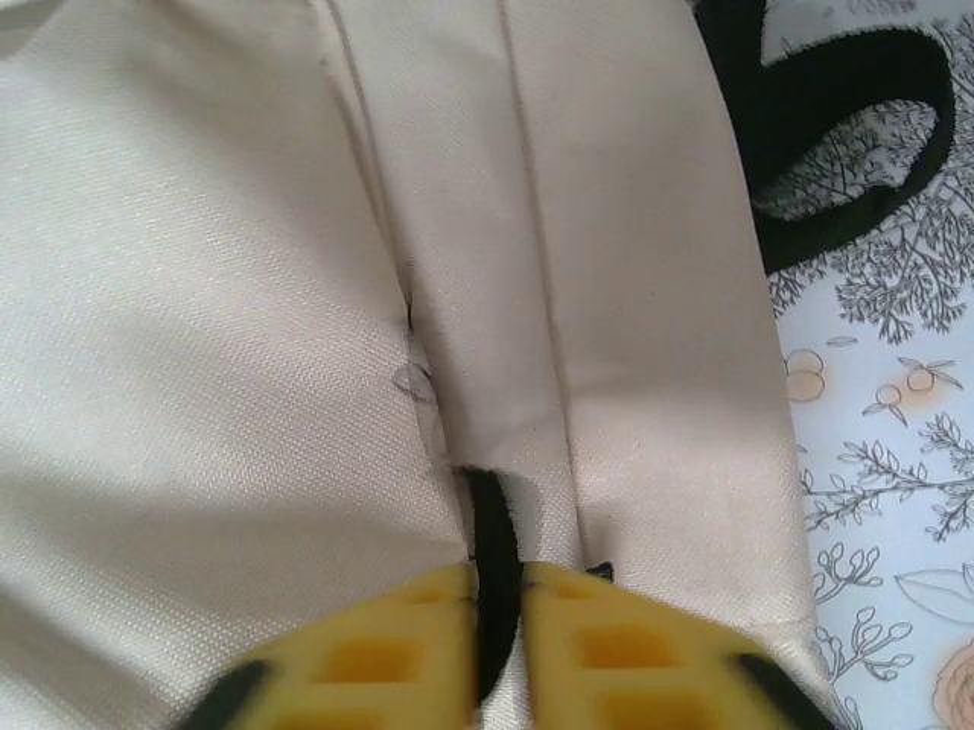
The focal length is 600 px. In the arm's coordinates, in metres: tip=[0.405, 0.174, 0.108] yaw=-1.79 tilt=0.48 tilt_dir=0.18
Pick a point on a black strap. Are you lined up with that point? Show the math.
Black strap: at (786, 105)
Going straight down, the gripper lands at: (499, 590)
Error right in the picture ≈ 0.063 m
Error up in the picture ≈ 0.102 m
Picture right, in the arm's axes = (cos(yaw), sin(yaw)) = (cos(-1.79), sin(-1.79)) = (-0.217, -0.976)
Picture up, in the arm's axes = (-sin(yaw), cos(yaw)) = (0.976, -0.217)
Move = error right × picture right + error up × picture up = 0.063 × (-0.217, -0.976) + 0.102 × (0.976, -0.217) = (0.086, -0.084) m
Target = tip + move = (0.405, 0.174) + (0.086, -0.084) = (0.491, 0.090) m
Length of the move = √(0.086² + (-0.084)²) = 0.120 m
Lined up (within 0.02 m)? 0.120 ≥ 0.02, so no
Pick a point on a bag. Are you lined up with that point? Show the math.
Bag: at (238, 178)
Going straight down, the gripper lands at: (499, 590)
Error right in the picture ≈ -0.054 m
Error up in the picture ≈ 0.074 m
Picture right, in the arm's axes = (cos(yaw), sin(yaw)) = (cos(-1.79), sin(-1.79)) = (-0.217, -0.976)
Picture up, in the arm's axes = (-sin(yaw), cos(yaw)) = (0.976, -0.217)
Move = error right × picture right + error up × picture up = -0.054 × (-0.217, -0.976) + 0.074 × (0.976, -0.217) = (0.084, 0.037) m
Target = tip + move = (0.405, 0.174) + (0.084, 0.037) = (0.489, 0.211) m
Length of the move = √(0.084² + 0.037²) = 0.092 m
Lined up (within 0.02 m)? 0.092 ≥ 0.02, so no
